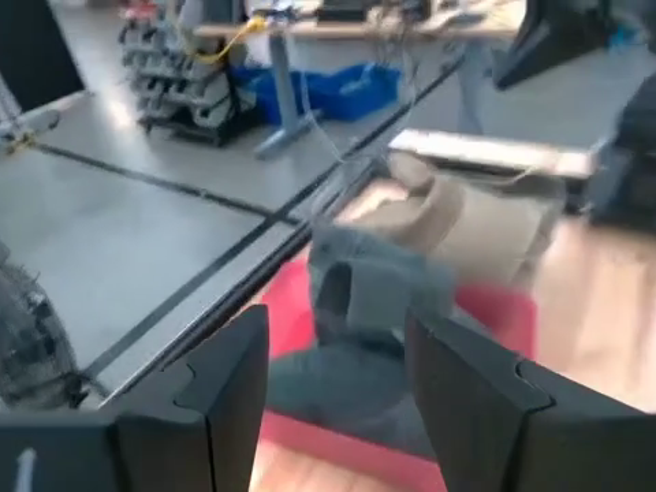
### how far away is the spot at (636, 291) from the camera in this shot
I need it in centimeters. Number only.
49.1

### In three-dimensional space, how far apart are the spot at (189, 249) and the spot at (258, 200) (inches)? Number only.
19.7

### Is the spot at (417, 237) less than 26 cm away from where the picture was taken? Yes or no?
No.

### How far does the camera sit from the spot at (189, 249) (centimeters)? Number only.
219.5

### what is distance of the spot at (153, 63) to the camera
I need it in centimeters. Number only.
299.9

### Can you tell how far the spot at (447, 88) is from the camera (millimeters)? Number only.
3222

